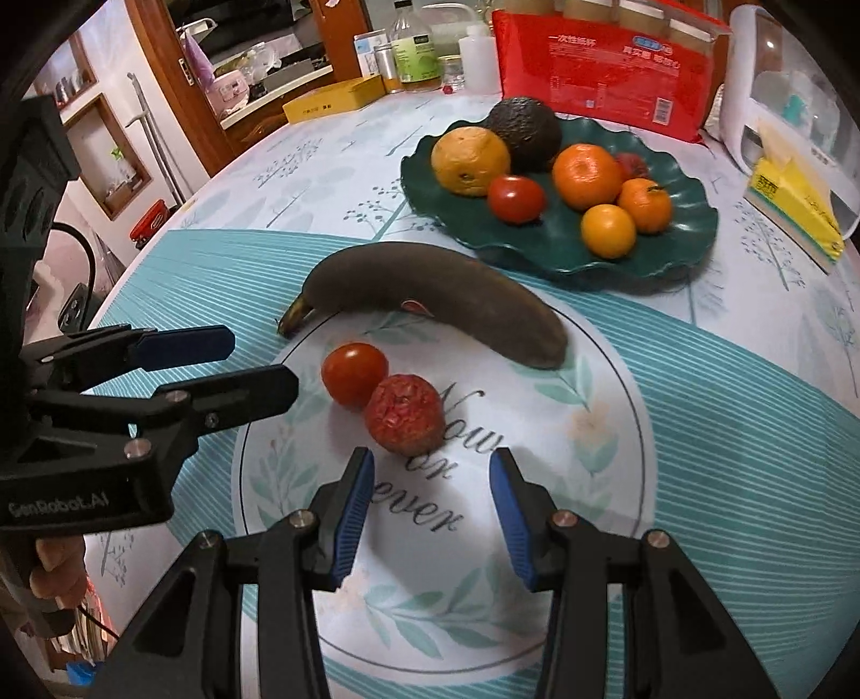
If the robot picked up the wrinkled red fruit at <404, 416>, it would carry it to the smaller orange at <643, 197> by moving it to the right in the frame.
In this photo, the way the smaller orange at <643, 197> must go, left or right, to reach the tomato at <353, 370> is left.
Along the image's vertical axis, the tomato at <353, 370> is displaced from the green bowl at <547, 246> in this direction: down.
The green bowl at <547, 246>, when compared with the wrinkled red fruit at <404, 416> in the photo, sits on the right.
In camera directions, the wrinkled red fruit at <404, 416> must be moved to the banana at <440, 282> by 0.5 inches to the right, 2.2 inches up and 1.0 inches forward.
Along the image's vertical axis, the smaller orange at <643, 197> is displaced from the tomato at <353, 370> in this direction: up.
